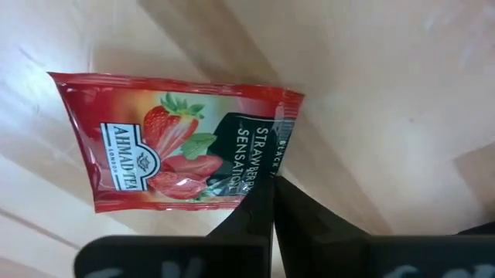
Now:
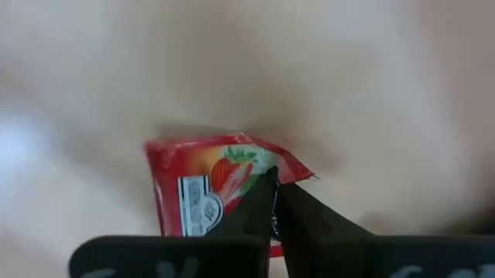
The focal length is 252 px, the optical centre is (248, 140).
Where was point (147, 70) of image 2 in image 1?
out of view
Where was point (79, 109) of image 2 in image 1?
out of view
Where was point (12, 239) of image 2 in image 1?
[35, 143]
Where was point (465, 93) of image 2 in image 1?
out of view
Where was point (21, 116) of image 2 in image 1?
out of view
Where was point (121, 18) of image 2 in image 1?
out of view
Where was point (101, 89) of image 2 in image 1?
out of view
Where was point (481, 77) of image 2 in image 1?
out of view
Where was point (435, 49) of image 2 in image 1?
out of view
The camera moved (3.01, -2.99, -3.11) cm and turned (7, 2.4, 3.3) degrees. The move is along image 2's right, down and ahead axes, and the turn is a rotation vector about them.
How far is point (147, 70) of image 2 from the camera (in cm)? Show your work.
In image 1: out of view, so can't triangulate
Depth by eye ≈ 8.5 cm
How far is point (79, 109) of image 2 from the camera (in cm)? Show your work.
In image 1: out of view, so can't triangulate
Depth by eye ≈ 8.9 cm
